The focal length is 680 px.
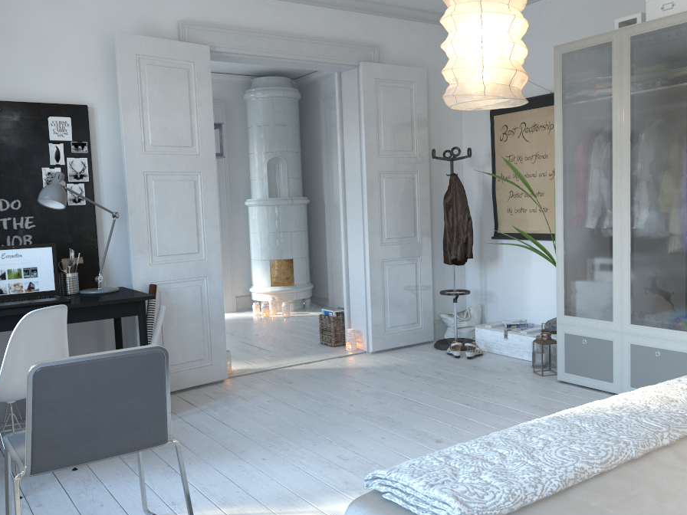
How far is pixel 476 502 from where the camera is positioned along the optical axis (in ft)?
4.61

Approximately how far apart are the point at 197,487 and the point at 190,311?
71.4 inches

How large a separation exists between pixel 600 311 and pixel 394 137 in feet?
8.60

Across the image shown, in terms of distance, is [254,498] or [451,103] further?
[254,498]

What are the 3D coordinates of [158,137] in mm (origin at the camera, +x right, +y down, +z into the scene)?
(-1205, -781, 4450)

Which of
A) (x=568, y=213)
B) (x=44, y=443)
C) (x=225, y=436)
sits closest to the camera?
(x=44, y=443)

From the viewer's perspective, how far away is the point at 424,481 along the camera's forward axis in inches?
59.3

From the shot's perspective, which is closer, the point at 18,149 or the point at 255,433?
the point at 255,433

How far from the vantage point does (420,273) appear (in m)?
5.81

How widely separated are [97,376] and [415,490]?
43.4 inches

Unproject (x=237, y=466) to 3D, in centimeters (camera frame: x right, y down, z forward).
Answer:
(-51, 100, 323)

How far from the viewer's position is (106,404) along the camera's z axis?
2.14 meters

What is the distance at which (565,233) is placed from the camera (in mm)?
7058

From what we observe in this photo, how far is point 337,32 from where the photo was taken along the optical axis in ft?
17.5

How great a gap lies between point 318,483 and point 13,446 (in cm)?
127

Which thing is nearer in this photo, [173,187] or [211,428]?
[211,428]

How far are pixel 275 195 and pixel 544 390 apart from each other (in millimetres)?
4535

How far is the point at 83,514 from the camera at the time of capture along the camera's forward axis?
9.11 ft

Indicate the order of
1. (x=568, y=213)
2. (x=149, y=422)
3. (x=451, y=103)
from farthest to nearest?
(x=568, y=213) > (x=451, y=103) > (x=149, y=422)

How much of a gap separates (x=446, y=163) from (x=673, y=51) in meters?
2.32

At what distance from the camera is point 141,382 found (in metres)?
2.18

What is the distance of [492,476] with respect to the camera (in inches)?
59.6

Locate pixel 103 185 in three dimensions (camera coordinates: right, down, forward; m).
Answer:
(-1.54, -0.47, 4.40)
